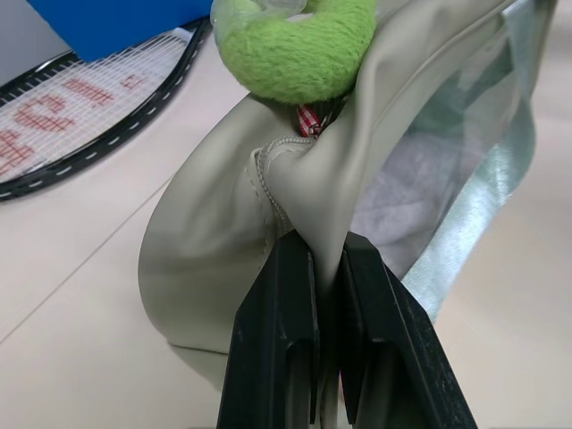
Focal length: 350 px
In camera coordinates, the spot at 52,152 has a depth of 14.4 inches.
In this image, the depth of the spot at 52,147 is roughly 14.6 inches.
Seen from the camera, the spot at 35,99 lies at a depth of 16.9 inches.
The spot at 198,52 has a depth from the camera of 17.9 inches.
